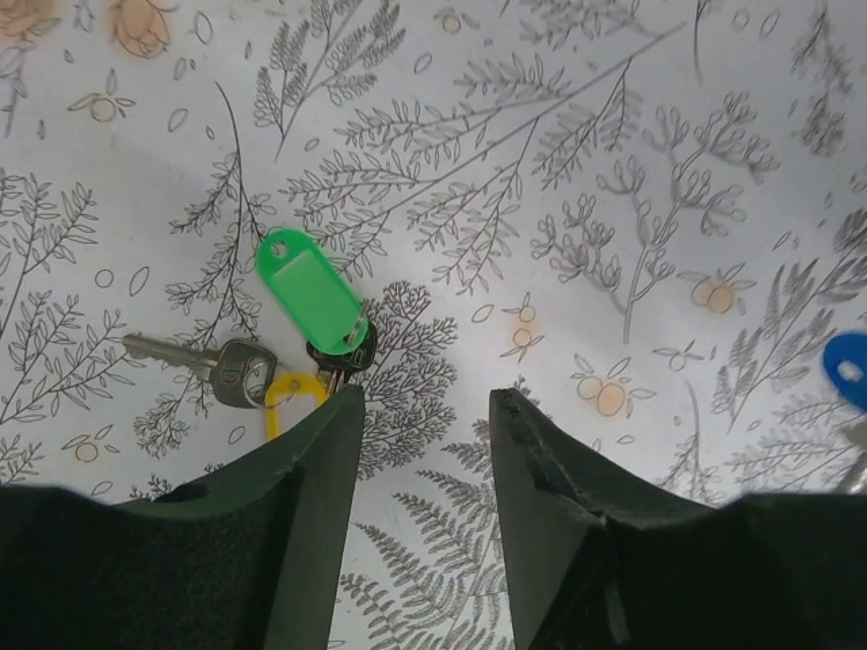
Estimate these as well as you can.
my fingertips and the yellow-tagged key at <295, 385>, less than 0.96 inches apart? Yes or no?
no
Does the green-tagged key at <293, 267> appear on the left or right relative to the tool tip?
left
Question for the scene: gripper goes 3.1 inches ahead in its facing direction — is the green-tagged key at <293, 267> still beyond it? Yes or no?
no
